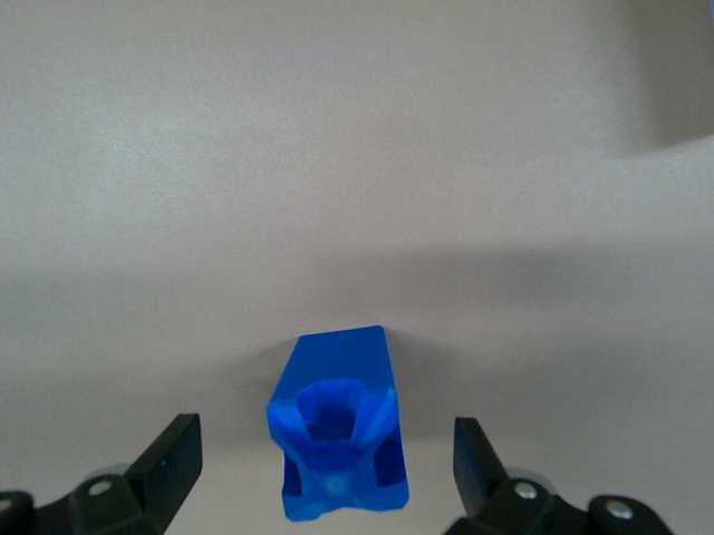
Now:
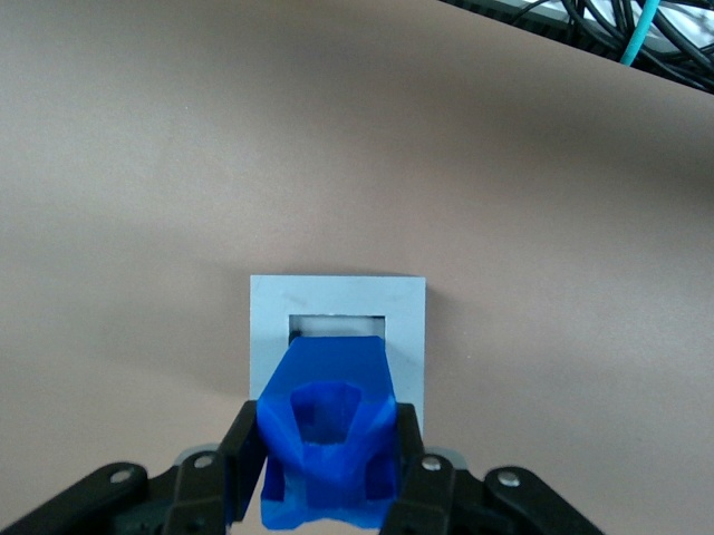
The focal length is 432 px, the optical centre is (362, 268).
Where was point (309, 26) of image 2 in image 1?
out of view
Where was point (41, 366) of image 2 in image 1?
[404, 205]
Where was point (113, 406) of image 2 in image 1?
[518, 223]
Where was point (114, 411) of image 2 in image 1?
[522, 230]
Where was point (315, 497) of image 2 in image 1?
moved
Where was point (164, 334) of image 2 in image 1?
[558, 99]
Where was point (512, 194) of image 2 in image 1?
out of view
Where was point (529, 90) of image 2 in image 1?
out of view
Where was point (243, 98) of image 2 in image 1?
out of view
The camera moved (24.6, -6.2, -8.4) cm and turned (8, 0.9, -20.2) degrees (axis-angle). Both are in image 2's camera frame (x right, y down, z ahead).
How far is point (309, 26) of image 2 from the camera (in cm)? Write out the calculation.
In image 1: out of view, so can't triangulate
Depth by eye ≈ 30.0 cm
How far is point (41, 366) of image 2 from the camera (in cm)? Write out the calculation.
In image 1: (404, 205)
Lens distortion: small
Corrected for the turn = (404, 205) rotated by (-8, -0.9, 20.2) degrees = (405, 282)
Disparity in x = 405 - 41 = 364 px
Pixels from centre = 405 - 362 = 43 px
Depth = (focal length × move right - pixels from centre × move ahead) / disparity = (432 × 24.6 - 43 × (-8.4)) / 364 = (10627.2 - (-361.2)) / 364 = 10988.4 / 364 = 30.2 cm
